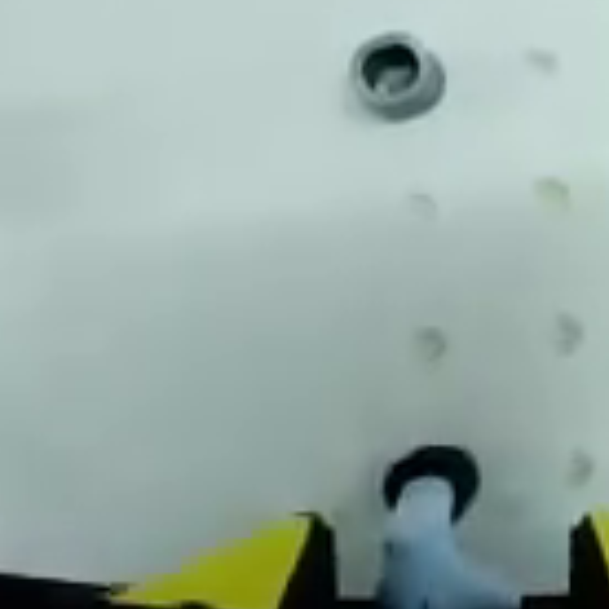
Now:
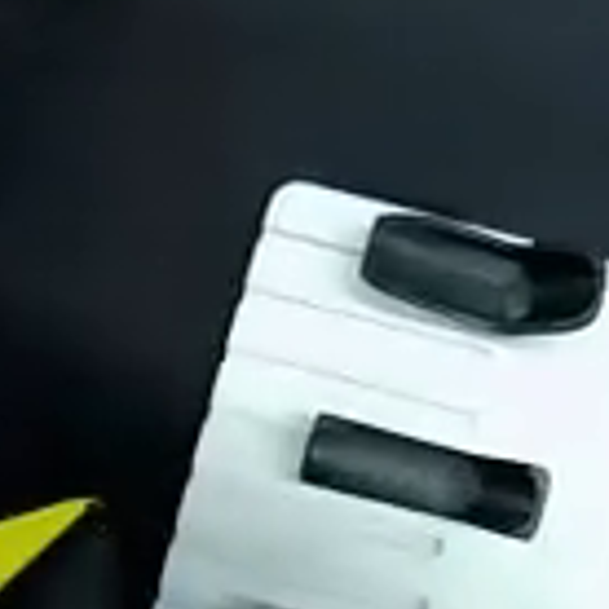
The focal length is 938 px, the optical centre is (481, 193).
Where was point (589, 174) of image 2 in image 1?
out of view
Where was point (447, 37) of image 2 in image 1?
out of view
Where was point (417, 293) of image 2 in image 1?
out of view
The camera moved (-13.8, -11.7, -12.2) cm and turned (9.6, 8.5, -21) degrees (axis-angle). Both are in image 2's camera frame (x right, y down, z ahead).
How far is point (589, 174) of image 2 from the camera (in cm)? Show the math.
In image 1: out of view, so can't triangulate
Depth by eye ≈ 30.3 cm
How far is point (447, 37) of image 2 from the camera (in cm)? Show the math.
In image 1: out of view, so can't triangulate
Depth by eye ≈ 31.5 cm
